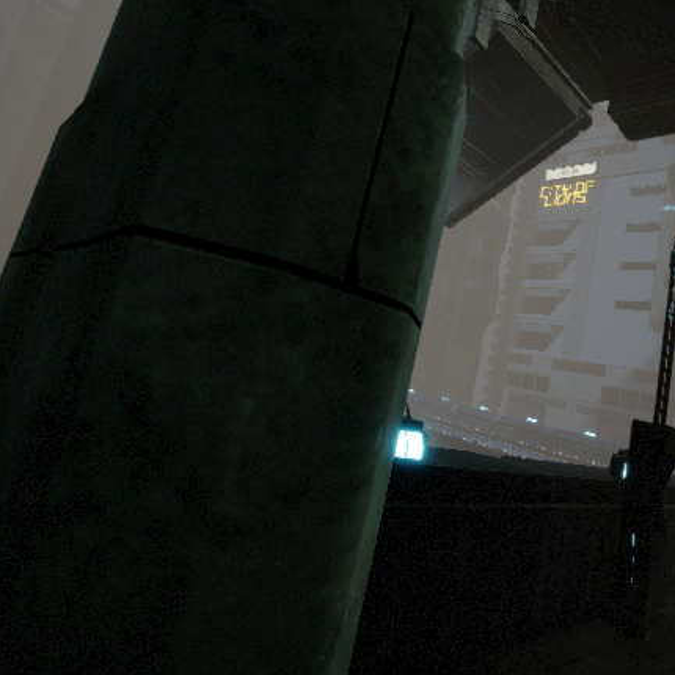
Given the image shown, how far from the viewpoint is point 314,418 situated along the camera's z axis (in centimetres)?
99

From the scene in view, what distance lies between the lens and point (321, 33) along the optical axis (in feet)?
3.09

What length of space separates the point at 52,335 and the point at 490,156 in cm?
1530

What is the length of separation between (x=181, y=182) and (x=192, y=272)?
0.55 ft

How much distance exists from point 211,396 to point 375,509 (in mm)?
542

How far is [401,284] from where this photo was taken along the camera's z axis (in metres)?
1.10

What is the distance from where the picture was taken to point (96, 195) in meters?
1.28

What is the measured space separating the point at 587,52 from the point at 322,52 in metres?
12.7

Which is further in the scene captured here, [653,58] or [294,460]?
[653,58]

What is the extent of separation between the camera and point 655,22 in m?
9.07

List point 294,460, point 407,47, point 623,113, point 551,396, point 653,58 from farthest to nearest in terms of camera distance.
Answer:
point 551,396
point 623,113
point 653,58
point 407,47
point 294,460

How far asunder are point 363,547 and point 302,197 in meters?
0.77

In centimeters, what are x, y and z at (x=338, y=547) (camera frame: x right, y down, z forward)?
(1, 41, 106)

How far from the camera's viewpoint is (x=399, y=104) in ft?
3.41

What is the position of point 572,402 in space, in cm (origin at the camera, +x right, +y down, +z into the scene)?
(3487, 946, 7303)

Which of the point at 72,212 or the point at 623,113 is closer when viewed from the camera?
the point at 72,212

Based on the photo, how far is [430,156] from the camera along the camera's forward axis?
3.65 ft

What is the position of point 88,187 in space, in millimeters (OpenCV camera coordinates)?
(-670, -414, 1397)

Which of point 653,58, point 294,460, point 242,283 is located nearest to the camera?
point 242,283

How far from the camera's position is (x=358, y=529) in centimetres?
109

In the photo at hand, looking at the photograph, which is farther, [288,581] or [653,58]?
[653,58]

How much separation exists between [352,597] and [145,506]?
20.7 inches

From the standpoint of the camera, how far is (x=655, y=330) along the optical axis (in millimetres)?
68550
